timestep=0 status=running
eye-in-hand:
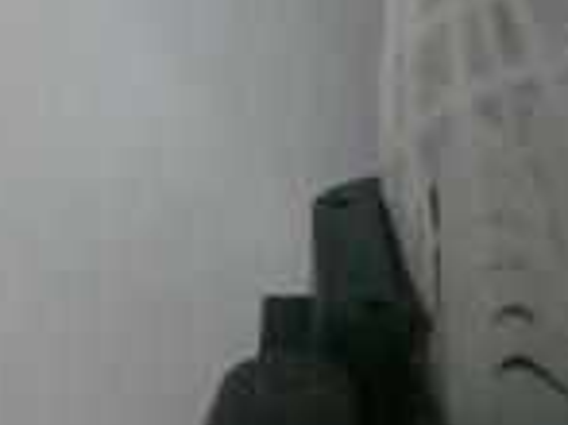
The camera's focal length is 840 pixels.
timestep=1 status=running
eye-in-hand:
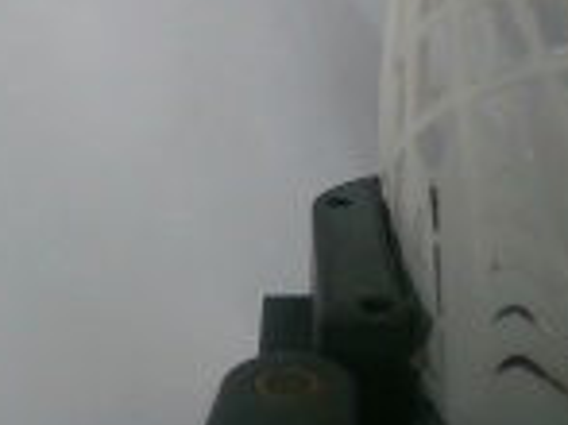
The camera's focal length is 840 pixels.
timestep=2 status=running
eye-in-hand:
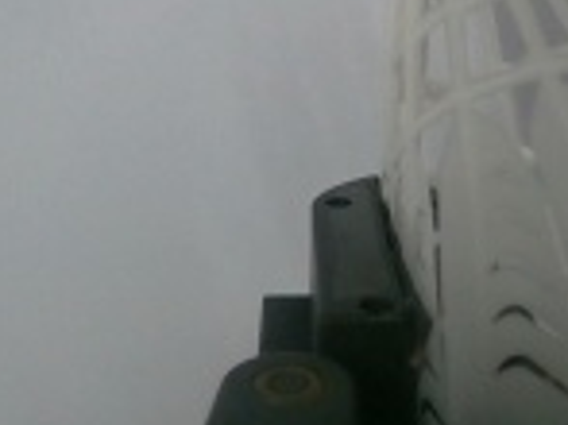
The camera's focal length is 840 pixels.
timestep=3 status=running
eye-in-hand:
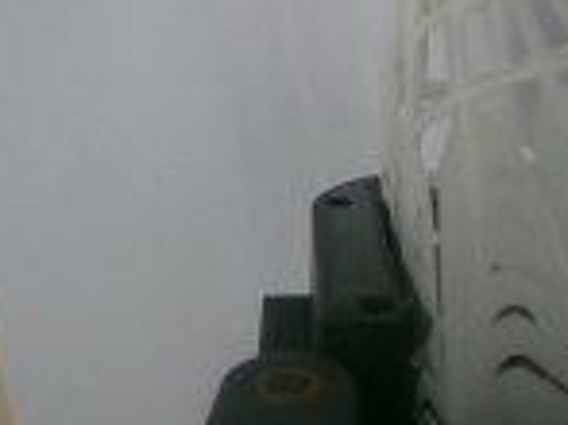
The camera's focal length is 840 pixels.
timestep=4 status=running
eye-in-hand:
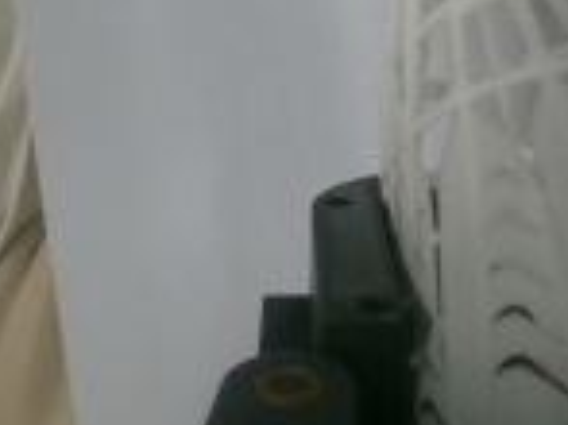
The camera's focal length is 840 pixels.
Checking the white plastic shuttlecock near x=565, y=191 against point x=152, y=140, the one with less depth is the white plastic shuttlecock near x=565, y=191.
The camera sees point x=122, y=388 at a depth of 0.198 metres.
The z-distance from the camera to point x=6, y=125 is 0.254 metres.
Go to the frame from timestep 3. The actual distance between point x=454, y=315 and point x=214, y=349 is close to 0.120 metres.
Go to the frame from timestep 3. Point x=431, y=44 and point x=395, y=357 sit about 0.027 metres from each other.
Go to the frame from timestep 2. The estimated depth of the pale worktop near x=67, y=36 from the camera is 0.166 metres.
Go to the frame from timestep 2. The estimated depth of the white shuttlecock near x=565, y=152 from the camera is 0.063 metres.
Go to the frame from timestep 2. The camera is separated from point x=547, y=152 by 0.064 metres.
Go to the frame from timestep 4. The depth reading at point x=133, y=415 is 0.198 metres.
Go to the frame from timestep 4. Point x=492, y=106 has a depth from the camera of 0.082 metres.
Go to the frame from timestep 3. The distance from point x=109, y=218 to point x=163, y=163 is 0.017 metres.
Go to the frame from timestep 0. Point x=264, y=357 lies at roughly 0.075 metres from the camera.
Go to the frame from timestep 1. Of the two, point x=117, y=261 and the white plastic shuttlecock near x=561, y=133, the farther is point x=117, y=261.
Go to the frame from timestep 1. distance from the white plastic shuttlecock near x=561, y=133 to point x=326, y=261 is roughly 0.027 metres
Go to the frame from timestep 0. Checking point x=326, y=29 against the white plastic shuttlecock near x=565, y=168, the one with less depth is the white plastic shuttlecock near x=565, y=168.
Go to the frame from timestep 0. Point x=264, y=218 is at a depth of 0.130 metres.
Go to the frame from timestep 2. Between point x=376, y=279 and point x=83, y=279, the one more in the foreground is point x=376, y=279.
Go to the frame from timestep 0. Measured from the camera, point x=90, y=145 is 0.130 metres away.
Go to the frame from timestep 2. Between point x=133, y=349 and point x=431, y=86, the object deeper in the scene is point x=133, y=349.
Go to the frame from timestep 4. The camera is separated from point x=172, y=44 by 0.194 metres.
